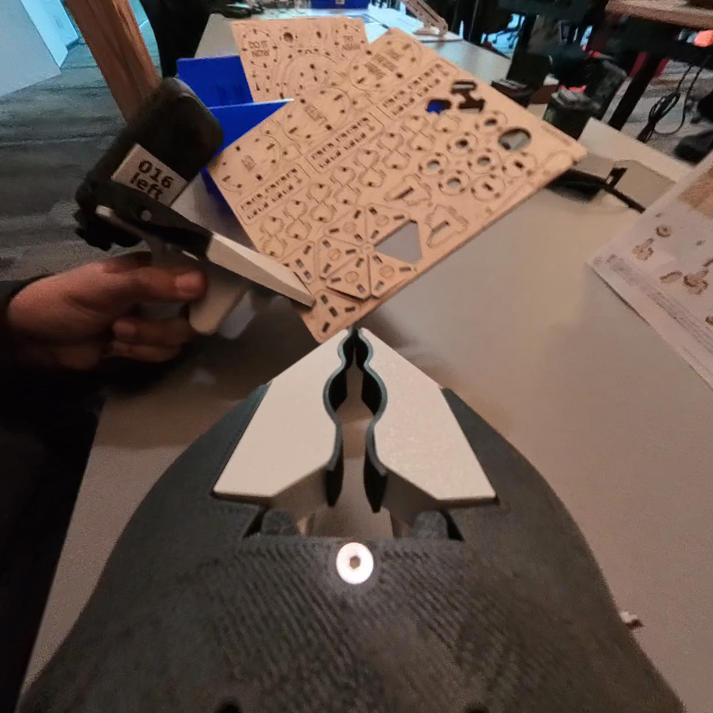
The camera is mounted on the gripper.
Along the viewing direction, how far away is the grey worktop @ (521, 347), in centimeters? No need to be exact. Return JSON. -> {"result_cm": 25}
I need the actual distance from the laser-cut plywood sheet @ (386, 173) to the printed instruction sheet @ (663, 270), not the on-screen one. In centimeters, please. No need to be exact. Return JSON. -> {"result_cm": 26}
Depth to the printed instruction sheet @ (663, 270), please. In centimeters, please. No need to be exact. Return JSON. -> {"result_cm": 26}
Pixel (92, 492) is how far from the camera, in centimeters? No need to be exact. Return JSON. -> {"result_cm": 18}
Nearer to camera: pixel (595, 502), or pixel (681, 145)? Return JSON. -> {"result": "pixel (595, 502)"}
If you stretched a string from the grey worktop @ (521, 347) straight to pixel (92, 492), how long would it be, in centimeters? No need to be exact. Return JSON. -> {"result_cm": 32}
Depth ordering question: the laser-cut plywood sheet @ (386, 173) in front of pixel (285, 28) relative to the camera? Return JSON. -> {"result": true}
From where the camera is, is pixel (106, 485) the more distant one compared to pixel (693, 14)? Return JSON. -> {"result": false}
